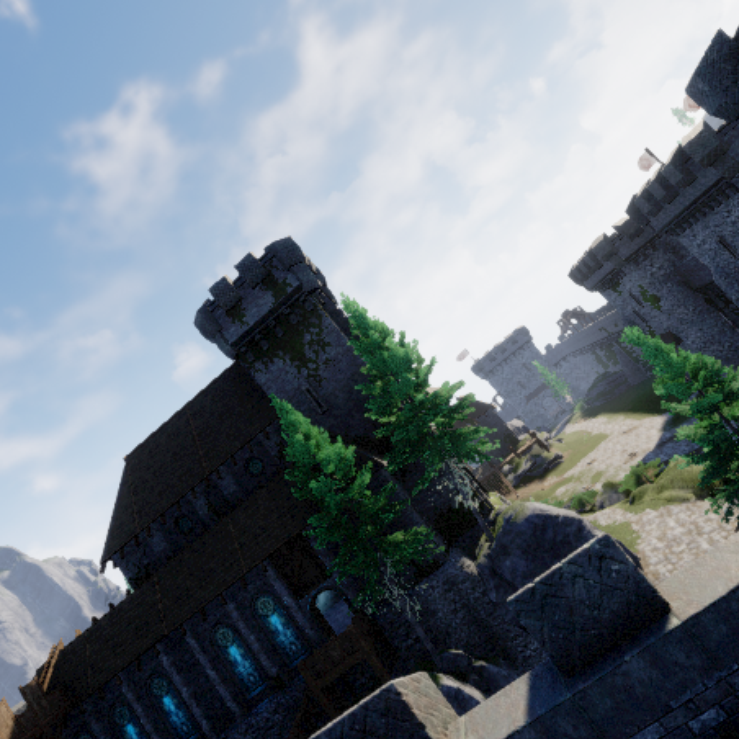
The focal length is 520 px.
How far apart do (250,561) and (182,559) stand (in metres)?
5.25

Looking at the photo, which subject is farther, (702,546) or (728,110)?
(702,546)

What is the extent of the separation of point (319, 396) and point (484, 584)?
13.3 meters

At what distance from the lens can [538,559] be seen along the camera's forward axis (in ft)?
77.6

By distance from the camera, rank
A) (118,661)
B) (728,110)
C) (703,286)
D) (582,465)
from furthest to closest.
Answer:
(582,465), (703,286), (118,661), (728,110)

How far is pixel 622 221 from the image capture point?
169 feet

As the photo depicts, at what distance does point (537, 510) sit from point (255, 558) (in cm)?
1445

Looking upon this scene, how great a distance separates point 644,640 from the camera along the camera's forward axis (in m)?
5.70

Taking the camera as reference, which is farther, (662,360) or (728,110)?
(662,360)

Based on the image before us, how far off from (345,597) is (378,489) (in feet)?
19.0

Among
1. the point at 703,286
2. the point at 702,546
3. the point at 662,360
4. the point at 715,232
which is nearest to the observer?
the point at 662,360

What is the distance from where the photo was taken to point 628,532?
30.0 meters

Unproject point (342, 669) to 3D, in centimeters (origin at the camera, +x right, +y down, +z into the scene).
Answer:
(-134, 1365, 2358)

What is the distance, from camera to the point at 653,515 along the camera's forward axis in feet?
99.1

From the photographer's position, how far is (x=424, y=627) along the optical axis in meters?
25.9

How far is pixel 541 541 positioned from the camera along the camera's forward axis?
78.1ft

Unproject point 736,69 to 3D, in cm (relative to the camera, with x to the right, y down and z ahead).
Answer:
(1060, -875, 1666)

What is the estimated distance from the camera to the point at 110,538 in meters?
32.4

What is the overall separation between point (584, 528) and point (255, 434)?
18.0 metres

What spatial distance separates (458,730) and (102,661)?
3071 centimetres

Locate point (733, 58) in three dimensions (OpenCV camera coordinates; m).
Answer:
(10.50, -9.09, 16.65)

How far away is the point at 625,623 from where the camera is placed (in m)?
5.89

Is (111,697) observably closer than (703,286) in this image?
Yes
